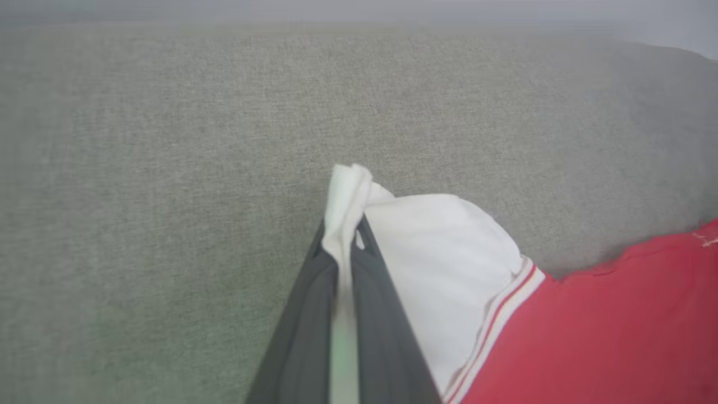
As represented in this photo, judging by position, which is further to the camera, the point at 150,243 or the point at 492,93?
the point at 492,93

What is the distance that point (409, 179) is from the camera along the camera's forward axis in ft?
0.61

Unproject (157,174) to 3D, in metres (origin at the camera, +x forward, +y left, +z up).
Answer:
(0.154, 0.113, 0.009)

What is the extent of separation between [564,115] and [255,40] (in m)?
0.27

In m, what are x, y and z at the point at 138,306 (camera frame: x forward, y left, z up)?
(0.134, 0.110, -0.058)

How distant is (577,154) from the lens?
22.8 centimetres

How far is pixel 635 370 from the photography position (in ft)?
0.59

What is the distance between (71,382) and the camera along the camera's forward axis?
0.12 meters

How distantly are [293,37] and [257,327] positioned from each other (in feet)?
0.65

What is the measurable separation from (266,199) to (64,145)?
0.384 feet

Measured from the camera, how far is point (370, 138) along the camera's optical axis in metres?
0.19

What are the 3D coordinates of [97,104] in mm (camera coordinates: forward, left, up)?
(159, 156, 52)

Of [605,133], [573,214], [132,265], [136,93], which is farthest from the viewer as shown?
[605,133]

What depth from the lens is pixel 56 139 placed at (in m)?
0.15

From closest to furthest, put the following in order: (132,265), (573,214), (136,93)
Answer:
(132,265) → (136,93) → (573,214)

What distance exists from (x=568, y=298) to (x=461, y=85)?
17.5 centimetres

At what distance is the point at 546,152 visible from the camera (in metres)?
0.22

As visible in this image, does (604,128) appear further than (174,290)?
Yes

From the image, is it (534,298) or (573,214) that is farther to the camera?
(573,214)

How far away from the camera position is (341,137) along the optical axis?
7.29 inches

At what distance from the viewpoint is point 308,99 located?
19.0cm

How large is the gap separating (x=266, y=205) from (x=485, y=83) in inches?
7.98

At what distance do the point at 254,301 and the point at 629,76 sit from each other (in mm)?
428
